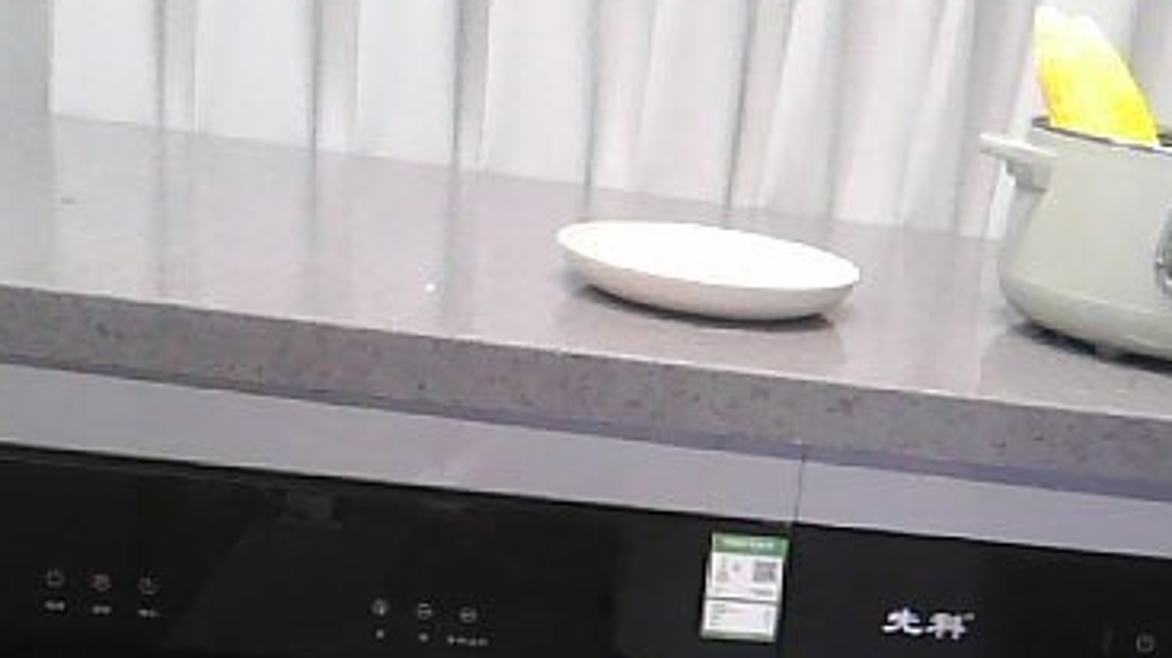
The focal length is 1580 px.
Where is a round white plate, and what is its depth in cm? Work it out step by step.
Location: (665, 282)
Endpoints: (564, 246), (845, 293)
Size in the image = √((845 - 564)² + (293 - 246)²) = 285 px
True size ≈ 17.6 cm
Distance from the camera = focal length × true size / size in the image = 1580 × 17.6 / 285 = 97.6 cm
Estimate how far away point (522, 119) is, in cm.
144.2
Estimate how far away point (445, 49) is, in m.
1.418
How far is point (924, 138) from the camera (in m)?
1.461
